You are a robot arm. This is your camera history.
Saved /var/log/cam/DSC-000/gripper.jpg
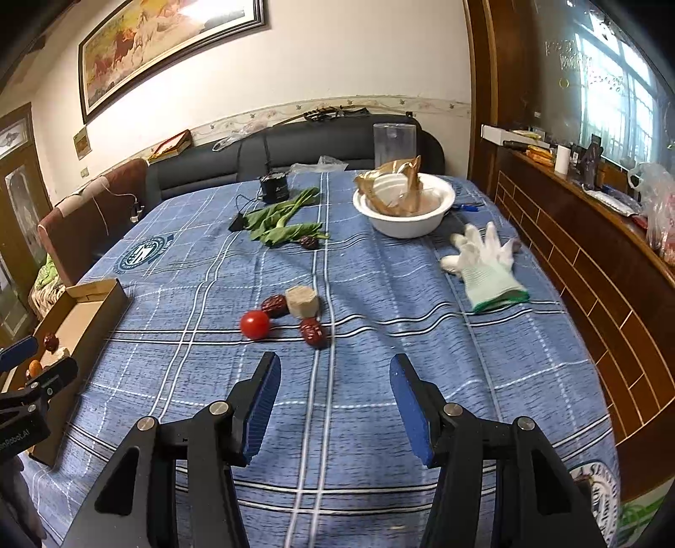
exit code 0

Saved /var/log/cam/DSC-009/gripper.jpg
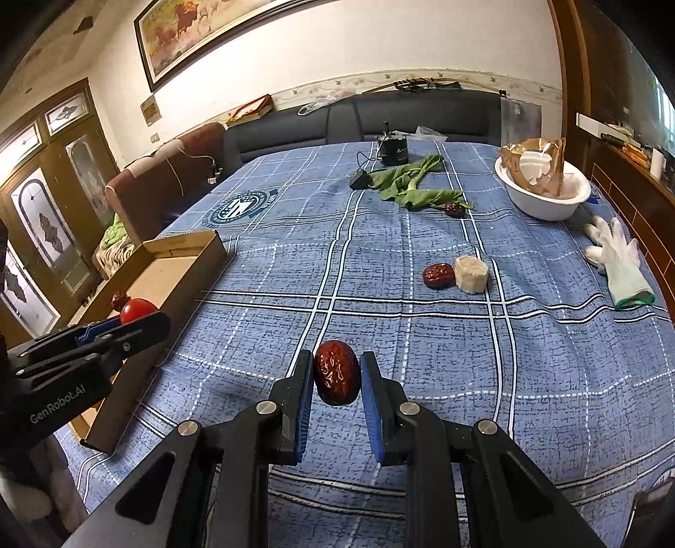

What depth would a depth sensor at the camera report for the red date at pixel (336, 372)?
Estimated at 0.107 metres.

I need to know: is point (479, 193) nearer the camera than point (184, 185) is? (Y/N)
Y

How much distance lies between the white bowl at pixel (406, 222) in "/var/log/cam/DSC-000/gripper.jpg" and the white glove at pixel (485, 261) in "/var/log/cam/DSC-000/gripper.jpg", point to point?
Around 0.107 metres, point to point.

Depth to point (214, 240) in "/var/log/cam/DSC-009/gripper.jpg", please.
Close to 0.301 metres.

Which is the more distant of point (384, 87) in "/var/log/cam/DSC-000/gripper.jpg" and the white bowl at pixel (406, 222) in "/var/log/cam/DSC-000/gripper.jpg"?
Point (384, 87) in "/var/log/cam/DSC-000/gripper.jpg" is farther.

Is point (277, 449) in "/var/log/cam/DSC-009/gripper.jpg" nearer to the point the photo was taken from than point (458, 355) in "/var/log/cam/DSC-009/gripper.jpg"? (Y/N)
Y

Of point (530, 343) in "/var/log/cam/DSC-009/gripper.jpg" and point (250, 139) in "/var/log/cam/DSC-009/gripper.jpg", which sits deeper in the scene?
Point (250, 139) in "/var/log/cam/DSC-009/gripper.jpg" sits farther back.

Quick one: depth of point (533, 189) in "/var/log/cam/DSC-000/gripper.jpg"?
Point (533, 189) in "/var/log/cam/DSC-000/gripper.jpg" sits about 0.533 metres away.

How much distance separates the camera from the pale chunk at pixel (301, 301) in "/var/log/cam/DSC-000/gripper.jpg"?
The camera is 0.249 metres from the pale chunk at pixel (301, 301) in "/var/log/cam/DSC-000/gripper.jpg".

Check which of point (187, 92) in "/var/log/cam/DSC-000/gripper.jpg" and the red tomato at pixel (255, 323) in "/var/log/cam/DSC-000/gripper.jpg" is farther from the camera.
Point (187, 92) in "/var/log/cam/DSC-000/gripper.jpg", I'd say.

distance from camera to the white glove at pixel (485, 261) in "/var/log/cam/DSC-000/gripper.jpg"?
0.260 metres, roughly.

